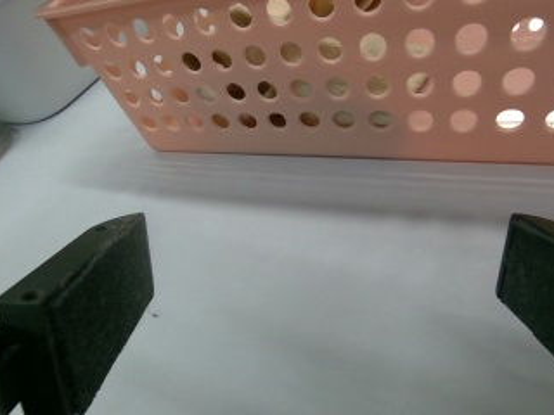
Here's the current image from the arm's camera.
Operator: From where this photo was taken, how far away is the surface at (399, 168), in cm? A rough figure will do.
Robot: Depth: 16 cm.
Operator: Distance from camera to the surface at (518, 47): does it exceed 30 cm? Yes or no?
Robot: No.
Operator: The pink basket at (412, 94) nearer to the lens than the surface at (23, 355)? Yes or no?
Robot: No.
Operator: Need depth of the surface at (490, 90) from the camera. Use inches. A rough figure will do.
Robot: Roughly 5 in.
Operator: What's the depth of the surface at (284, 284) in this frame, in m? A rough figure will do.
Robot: Close to 0.14 m.
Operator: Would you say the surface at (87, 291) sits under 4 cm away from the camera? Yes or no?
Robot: No.
